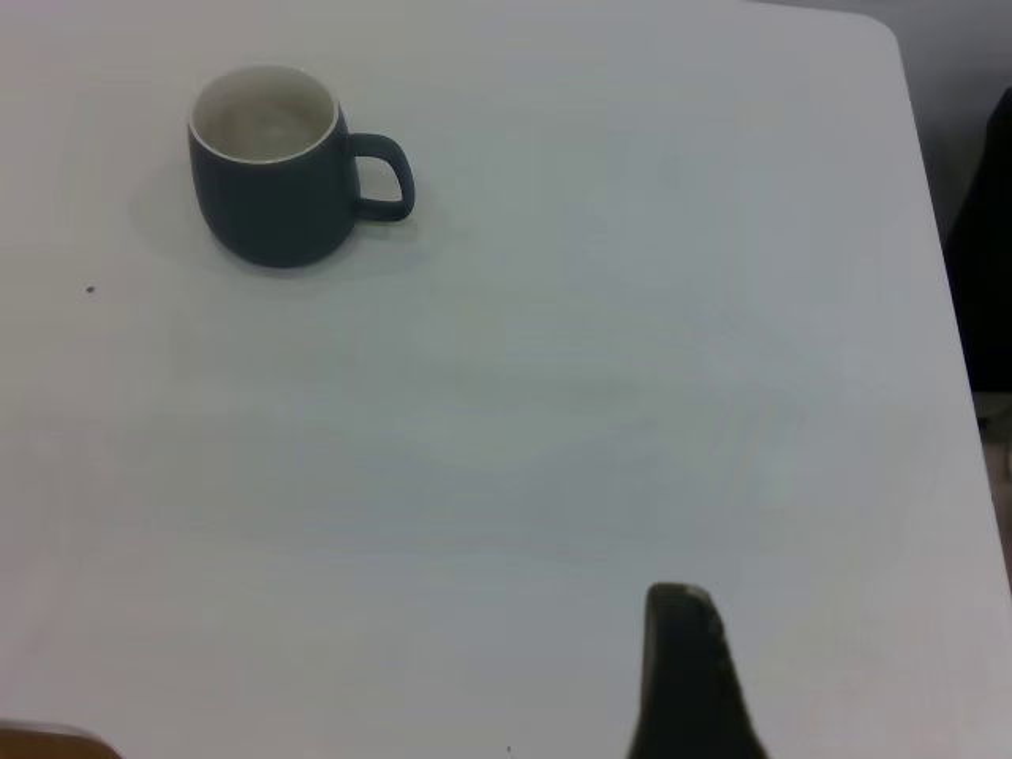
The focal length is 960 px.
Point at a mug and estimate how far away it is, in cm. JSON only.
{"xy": [241, 165], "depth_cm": 49.1}
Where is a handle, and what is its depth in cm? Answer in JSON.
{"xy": [367, 146], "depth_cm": 53.3}
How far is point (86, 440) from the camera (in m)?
0.50
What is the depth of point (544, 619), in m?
0.47
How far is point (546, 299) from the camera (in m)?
0.57
